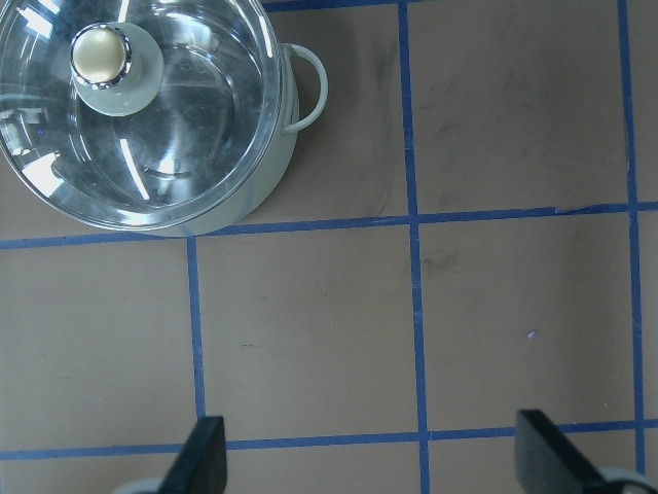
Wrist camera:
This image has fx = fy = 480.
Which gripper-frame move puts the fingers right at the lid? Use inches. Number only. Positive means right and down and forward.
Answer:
(-4.7, -8.5, 12.3)
